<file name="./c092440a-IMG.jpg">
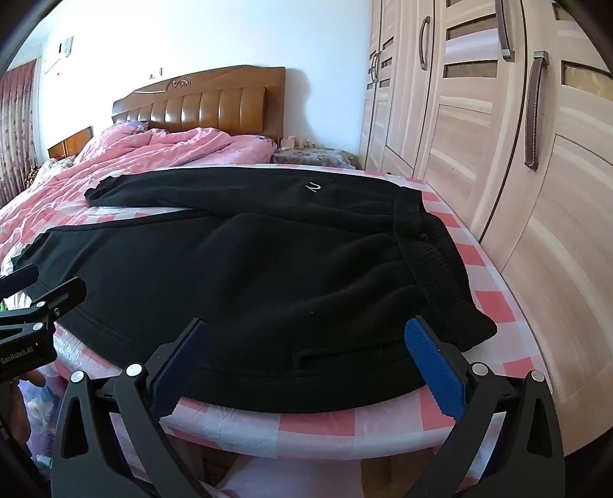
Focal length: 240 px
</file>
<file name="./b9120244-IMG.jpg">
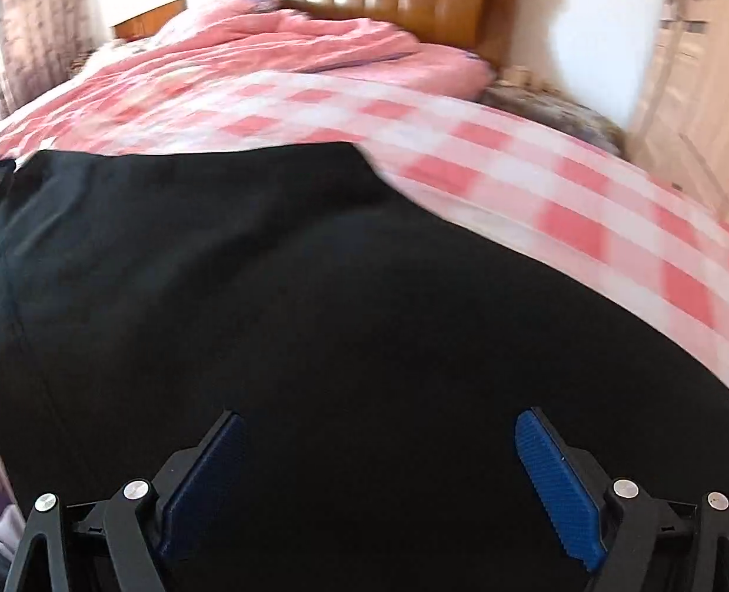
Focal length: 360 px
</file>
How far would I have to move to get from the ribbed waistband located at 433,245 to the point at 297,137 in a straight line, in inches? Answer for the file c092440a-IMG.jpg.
68.3 inches
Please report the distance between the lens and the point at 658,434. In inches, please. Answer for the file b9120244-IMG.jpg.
4.9 inches
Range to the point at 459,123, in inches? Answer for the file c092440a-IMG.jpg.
15.1 inches
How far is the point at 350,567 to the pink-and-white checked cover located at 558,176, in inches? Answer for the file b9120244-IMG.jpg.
13.8 inches
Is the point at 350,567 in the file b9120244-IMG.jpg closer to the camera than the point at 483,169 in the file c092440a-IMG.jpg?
yes
